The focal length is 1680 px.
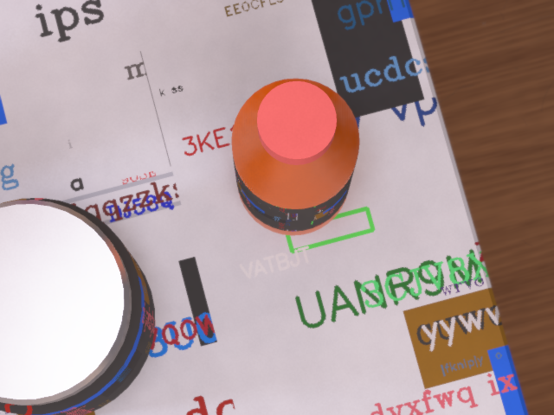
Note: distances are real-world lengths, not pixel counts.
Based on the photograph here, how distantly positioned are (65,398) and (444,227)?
20.1 centimetres

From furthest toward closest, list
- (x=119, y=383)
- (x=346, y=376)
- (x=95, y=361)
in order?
(x=346, y=376)
(x=119, y=383)
(x=95, y=361)

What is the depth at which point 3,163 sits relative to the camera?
0.773 meters

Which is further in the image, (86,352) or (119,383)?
(119,383)

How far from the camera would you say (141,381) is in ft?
2.490

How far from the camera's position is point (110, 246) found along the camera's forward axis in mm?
665

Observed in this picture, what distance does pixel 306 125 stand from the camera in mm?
634

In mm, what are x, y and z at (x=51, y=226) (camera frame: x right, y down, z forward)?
(-89, 8, 666)

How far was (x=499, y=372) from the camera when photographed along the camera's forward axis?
0.760m

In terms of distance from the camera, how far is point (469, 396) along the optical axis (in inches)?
29.85

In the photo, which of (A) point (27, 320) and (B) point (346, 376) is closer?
(A) point (27, 320)

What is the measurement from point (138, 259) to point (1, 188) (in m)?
0.071

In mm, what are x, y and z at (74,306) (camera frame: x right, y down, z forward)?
(-80, 39, 661)

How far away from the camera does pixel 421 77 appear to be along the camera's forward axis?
0.779m

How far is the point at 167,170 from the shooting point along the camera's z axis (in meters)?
0.773

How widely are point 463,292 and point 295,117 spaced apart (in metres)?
0.169

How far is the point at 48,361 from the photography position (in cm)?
65.8

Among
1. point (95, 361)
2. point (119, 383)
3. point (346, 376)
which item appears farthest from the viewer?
point (346, 376)

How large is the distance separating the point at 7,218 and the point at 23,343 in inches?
1.98

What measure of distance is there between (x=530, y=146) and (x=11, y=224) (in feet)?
3.228

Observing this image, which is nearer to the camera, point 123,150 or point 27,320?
point 27,320

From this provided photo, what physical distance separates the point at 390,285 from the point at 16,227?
7.33 inches

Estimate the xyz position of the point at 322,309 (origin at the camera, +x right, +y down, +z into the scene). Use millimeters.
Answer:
(21, 47, 764)
